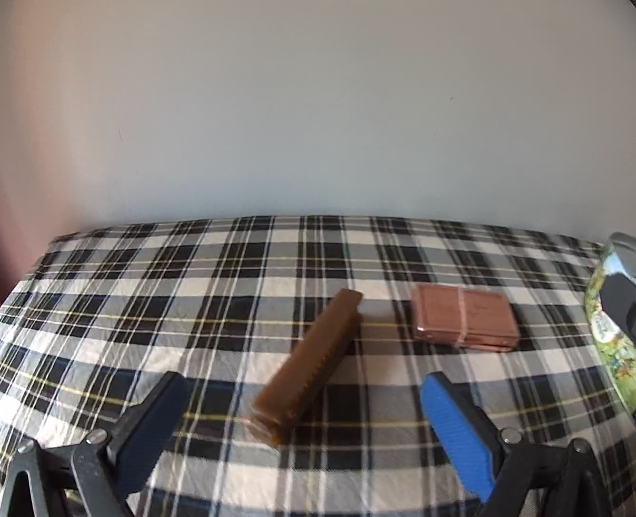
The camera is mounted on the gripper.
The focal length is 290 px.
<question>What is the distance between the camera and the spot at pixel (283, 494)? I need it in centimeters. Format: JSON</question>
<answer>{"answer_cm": 9.7}</answer>
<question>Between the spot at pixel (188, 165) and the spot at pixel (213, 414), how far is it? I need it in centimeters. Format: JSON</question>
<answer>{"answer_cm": 25.0}</answer>
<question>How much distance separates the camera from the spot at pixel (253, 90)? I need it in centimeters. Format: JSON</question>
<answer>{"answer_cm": 24.2}</answer>
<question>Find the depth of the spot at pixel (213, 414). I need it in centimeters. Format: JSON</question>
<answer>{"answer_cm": 12.9}</answer>
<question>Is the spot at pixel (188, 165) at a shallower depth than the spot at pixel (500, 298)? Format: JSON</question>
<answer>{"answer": false}</answer>
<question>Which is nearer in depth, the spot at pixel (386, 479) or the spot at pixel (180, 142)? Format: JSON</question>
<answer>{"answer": "spot at pixel (386, 479)"}</answer>
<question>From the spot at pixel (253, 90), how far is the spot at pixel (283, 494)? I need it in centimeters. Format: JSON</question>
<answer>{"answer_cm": 30.6}</answer>
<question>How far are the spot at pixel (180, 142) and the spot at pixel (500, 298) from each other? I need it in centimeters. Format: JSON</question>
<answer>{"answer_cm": 32.3}</answer>
